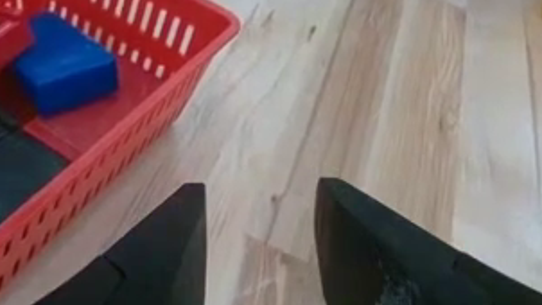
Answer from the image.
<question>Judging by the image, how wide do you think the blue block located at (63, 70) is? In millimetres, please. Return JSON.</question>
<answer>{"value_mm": 35}</answer>
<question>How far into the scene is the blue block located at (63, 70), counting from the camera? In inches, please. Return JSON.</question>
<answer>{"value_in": 9.0}</answer>
